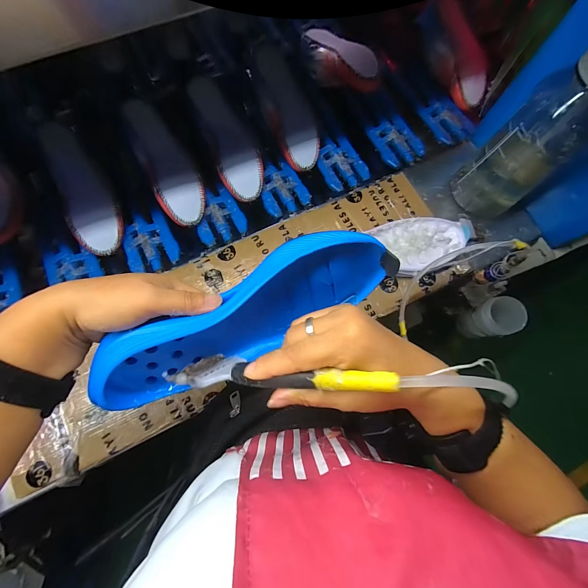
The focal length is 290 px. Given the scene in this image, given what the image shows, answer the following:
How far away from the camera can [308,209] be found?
54.4cm

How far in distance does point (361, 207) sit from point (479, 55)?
471mm

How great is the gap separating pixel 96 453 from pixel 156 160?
485mm

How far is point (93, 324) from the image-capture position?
20.0cm

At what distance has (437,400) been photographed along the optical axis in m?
0.194

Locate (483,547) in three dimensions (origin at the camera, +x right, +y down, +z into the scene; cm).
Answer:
(10.3, 13.7, 15.5)

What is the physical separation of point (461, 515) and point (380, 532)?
54 mm

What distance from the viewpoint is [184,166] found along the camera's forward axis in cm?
53.0

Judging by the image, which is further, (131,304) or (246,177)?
(246,177)

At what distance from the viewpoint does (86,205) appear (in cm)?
52.4

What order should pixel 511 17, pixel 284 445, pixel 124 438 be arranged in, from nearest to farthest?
pixel 284 445 < pixel 124 438 < pixel 511 17

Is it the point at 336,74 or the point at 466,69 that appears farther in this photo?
the point at 466,69

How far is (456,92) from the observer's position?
0.664 m

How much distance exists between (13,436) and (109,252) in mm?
416

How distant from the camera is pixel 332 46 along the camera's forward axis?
22.73 inches

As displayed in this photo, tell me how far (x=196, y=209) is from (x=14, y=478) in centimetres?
48.9

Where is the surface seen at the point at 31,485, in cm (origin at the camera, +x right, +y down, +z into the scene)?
(-37.3, 27.2, 40.6)

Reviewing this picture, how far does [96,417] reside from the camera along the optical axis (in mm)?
438

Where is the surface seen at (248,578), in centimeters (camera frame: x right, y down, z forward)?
(-2.2, 13.7, 13.8)

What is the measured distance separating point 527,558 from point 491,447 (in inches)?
2.45

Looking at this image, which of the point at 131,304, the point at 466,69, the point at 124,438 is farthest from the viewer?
the point at 466,69

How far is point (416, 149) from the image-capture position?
63.5 centimetres
